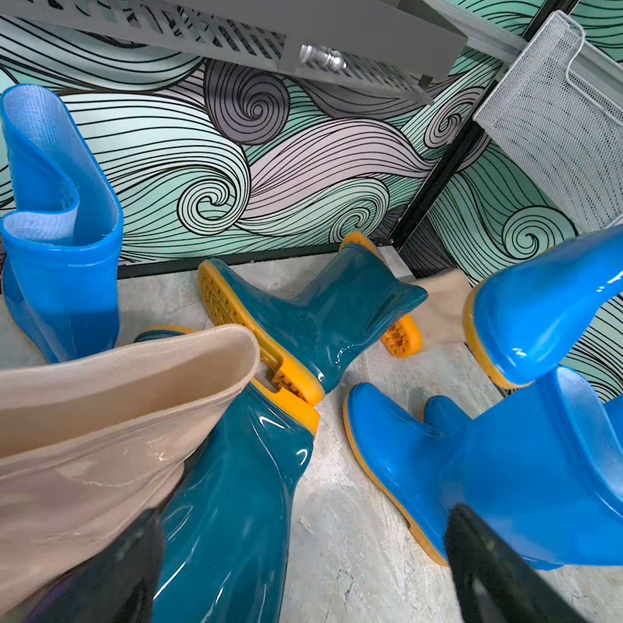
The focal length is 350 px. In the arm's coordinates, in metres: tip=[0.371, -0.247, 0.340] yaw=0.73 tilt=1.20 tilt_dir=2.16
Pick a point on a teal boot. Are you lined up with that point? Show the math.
Teal boot: pixel (332, 317)
Spot straight below the gripper: (196, 595)
Offset right in the picture ≈ 0.132 m
Offset up in the picture ≈ 0.308 m
Picture right, in the arm's axes = (cos(yaw), sin(yaw)) = (cos(0.73), sin(0.73)) = (0.745, 0.667)
Picture up, in the arm's axes = (-sin(yaw), cos(yaw)) = (-0.667, 0.745)
Move = offset right × picture right + offset up × picture up = 0.132 × (0.745, 0.667) + 0.308 × (-0.667, 0.745) = (-0.107, 0.318) m
Goal = tip + move = (0.371, -0.247) + (-0.107, 0.318) = (0.264, 0.071) m
Distance to move = √((-0.107)² + 0.318²) = 0.336 m
Lined up (within 0.02 m)? 0.336 ≥ 0.02, so no
